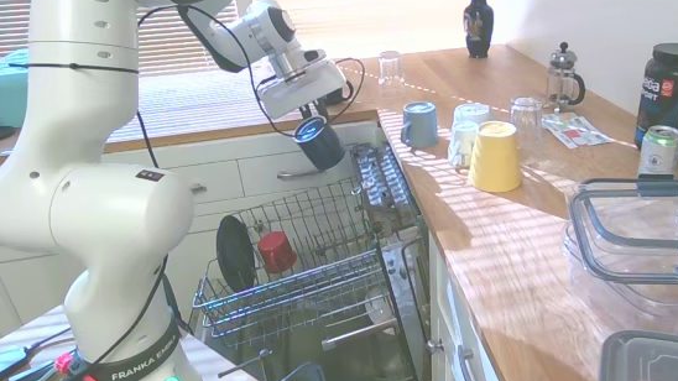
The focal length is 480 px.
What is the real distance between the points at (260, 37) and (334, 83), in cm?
20.1
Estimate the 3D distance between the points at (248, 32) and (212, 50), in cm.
8.0
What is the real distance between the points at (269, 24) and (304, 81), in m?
0.175
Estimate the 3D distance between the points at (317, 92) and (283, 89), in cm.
7.9
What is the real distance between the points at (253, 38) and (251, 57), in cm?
4.4
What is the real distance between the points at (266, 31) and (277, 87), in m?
0.167
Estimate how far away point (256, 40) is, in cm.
99.5
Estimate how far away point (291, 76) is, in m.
1.106
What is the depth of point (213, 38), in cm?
93.4
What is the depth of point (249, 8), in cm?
108.4
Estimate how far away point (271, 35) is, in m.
0.995
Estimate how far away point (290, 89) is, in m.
1.124
